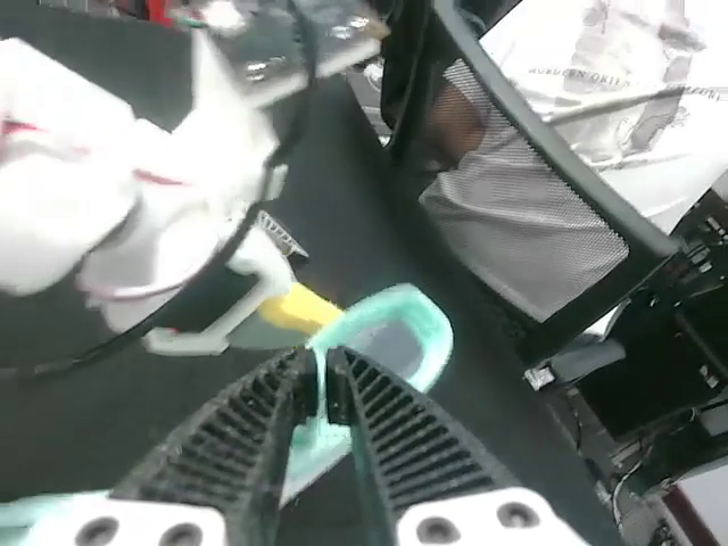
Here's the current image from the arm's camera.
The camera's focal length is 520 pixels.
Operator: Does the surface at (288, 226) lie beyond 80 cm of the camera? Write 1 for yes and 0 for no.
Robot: 0
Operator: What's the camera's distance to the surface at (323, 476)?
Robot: 38.0 cm.
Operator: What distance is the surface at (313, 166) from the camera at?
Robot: 60.3 cm.
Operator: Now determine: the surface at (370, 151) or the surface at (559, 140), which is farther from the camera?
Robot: The surface at (370, 151).
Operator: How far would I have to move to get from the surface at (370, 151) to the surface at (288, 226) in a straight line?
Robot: 21.2 cm.
